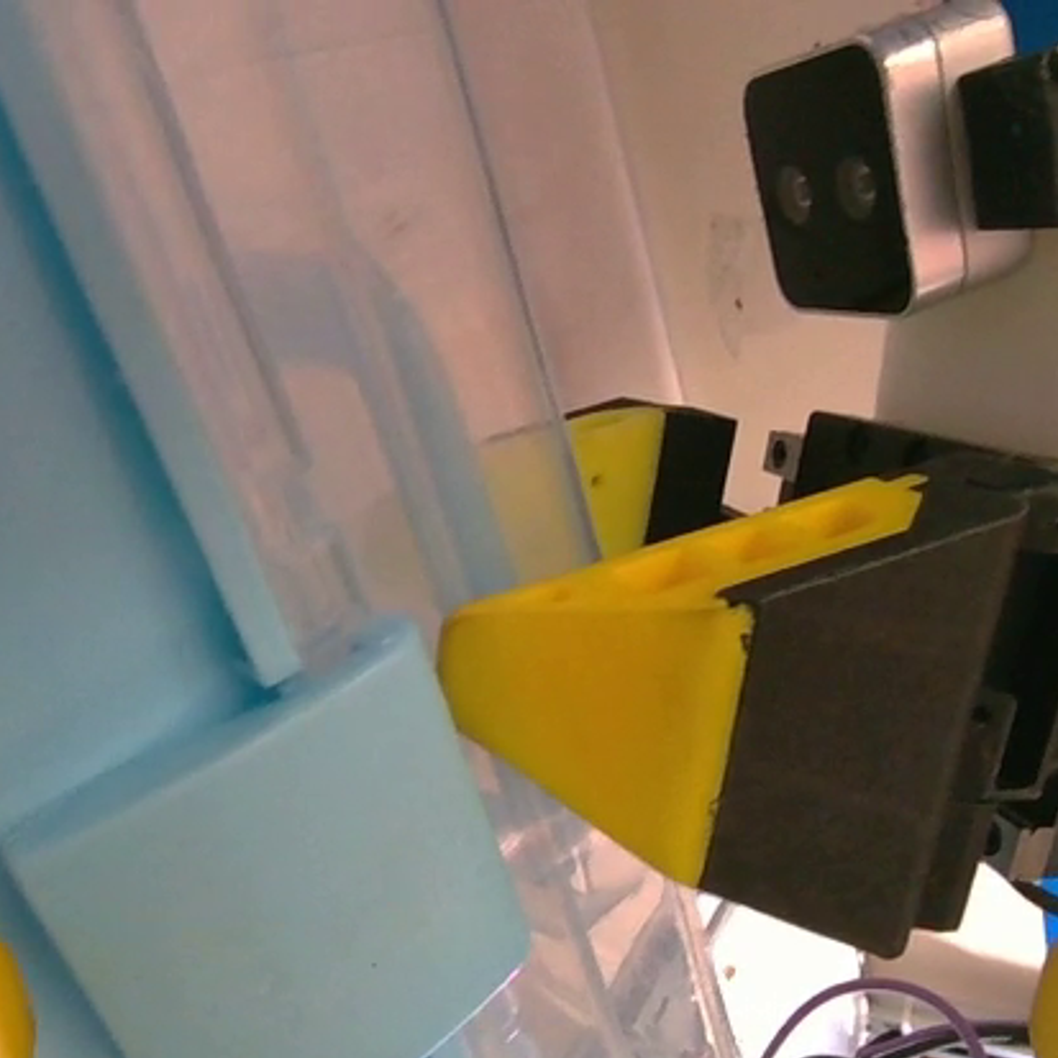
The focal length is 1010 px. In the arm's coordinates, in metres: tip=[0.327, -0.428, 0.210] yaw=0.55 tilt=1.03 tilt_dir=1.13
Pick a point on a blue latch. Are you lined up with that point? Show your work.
Blue latch: pixel (267, 910)
Going straight down, the gripper lands at: (294, 934)
Gap right in the picture ~ -0.001 m
Gap up in the picture ~ 0.002 m
Picture right, in the arm's axes = (cos(yaw), sin(yaw)) = (cos(0.55), sin(0.55)) = (0.853, 0.523)
Picture up, in the arm's axes = (-sin(yaw), cos(yaw)) = (-0.523, 0.853)
Move = gap right * picture right + gap up * picture up = -0.001 * (0.853, 0.523) + 0.002 * (-0.523, 0.853) = (-0.002, 0.001) m
Target = tip + move = (0.327, -0.428) + (-0.002, 0.001) = (0.325, -0.427) m
Length of the move = sqrt((-0.002)**2 + 0.001**2) = 0.002 m
Lined up (within 0.02 m)? 0.002 < 0.02, so yes
